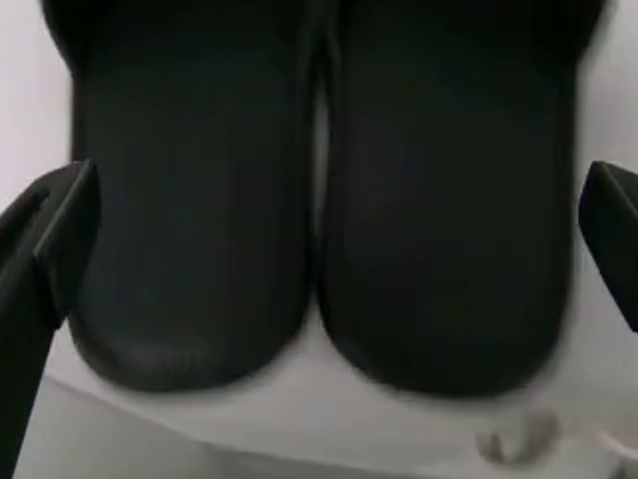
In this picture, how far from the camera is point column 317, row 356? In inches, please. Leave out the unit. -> 7.6
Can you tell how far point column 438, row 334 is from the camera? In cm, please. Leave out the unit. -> 18.8
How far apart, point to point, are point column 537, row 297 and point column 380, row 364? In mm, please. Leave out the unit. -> 49
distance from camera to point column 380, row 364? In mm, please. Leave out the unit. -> 187
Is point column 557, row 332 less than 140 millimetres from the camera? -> No.
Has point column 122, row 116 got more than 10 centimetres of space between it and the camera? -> Yes.
